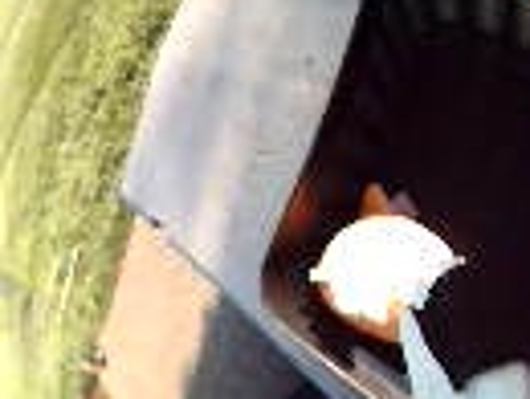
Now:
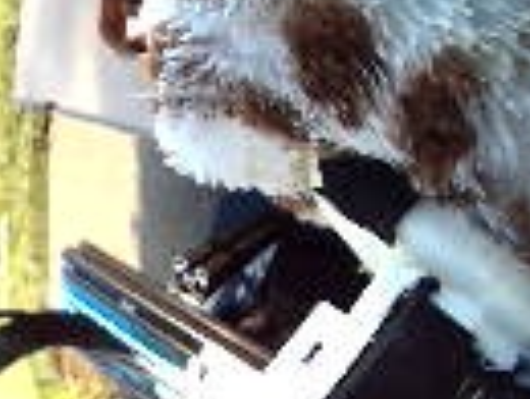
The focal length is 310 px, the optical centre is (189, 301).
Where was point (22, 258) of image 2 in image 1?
[84, 292]
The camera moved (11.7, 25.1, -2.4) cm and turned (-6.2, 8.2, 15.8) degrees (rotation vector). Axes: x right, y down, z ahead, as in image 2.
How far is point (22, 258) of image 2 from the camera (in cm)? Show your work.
Same point in image 1: (84, 292)
Lens distortion: too large to triangulate
Estimated depth ≈ 190.1 cm
